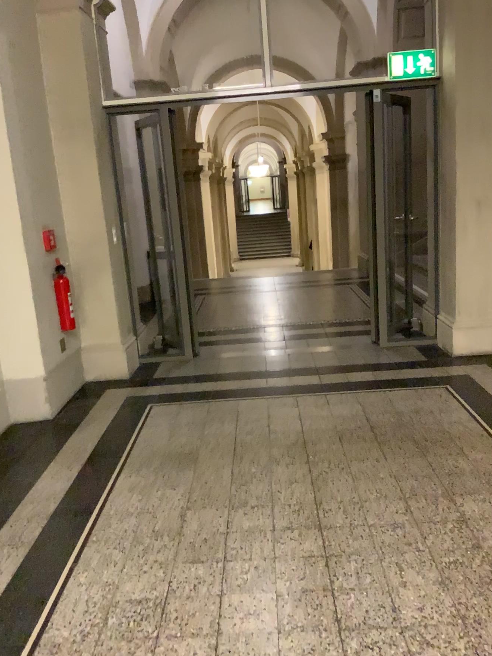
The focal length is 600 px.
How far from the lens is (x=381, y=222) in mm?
4894

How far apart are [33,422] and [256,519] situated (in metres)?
1.99

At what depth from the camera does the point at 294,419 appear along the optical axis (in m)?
3.72

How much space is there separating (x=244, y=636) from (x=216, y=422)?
1855 mm

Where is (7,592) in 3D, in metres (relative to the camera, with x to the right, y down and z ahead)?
(-0.90, 1.00, 2.27)

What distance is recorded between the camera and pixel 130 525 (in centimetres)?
266

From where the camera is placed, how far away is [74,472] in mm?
3230

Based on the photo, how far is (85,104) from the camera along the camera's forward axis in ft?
14.4

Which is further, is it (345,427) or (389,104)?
(389,104)

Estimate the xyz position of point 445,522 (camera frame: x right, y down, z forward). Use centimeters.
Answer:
(83, 81, 250)

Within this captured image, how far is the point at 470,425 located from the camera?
11.3 ft

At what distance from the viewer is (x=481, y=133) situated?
4.31m

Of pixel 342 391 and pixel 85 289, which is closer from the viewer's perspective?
pixel 342 391

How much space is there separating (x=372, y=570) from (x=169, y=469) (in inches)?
50.6

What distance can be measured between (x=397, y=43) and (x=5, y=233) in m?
3.36

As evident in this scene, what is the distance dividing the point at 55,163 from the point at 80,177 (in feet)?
0.68

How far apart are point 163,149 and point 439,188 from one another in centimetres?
223

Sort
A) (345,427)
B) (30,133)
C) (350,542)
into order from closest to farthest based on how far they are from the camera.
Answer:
(350,542)
(345,427)
(30,133)

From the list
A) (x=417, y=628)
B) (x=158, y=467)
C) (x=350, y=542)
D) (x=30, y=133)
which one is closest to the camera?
(x=417, y=628)

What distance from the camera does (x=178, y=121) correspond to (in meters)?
4.93

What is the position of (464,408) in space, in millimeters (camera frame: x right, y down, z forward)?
(1351, 497, 3703)

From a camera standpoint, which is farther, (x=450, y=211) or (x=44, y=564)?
(x=450, y=211)

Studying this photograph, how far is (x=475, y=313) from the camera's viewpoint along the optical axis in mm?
4620
